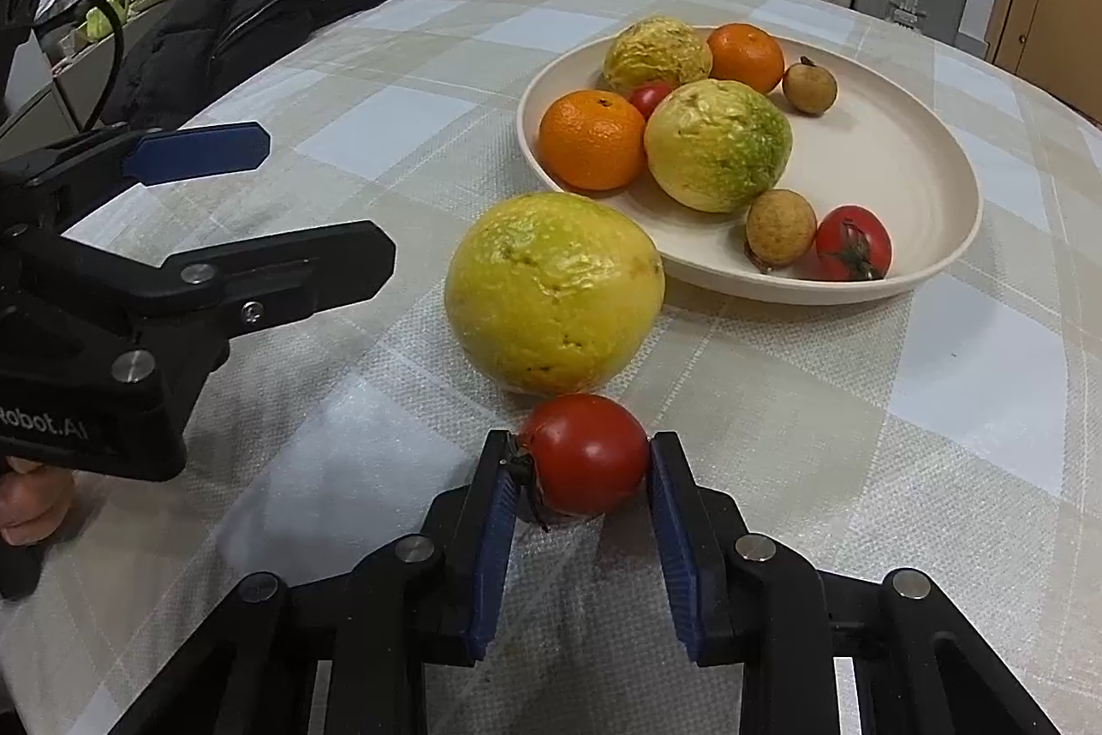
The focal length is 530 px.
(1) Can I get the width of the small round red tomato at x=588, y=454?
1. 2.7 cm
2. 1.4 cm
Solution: 1
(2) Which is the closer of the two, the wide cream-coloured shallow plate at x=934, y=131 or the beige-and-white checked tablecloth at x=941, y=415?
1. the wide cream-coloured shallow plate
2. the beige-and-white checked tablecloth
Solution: 2
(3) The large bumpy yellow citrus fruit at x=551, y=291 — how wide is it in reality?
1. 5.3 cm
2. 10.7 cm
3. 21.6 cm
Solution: 1
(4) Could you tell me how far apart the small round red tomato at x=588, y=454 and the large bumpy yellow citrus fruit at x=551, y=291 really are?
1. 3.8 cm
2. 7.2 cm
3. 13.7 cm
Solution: 1
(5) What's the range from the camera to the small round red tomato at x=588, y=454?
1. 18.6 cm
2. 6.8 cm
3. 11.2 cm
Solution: 3
